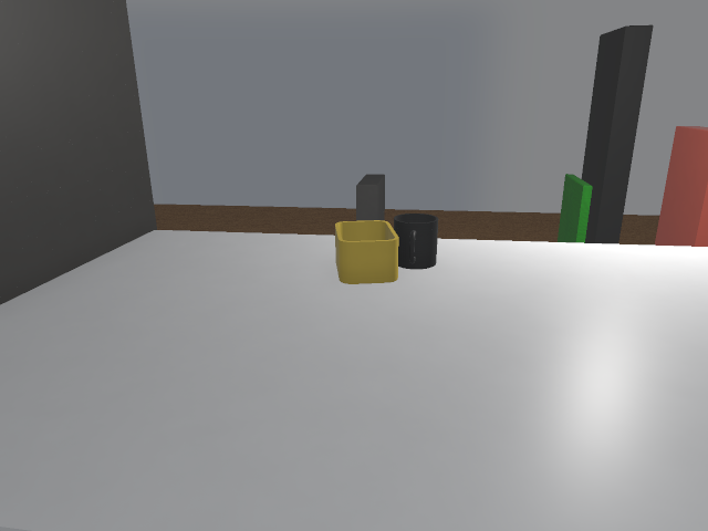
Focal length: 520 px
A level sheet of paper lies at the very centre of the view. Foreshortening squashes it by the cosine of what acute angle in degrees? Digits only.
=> 71
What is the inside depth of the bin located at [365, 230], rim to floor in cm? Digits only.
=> 7.3
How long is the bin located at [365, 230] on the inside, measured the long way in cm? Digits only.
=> 14.4
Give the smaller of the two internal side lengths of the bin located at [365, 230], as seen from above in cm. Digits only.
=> 9.7
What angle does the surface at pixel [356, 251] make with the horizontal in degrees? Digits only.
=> 90
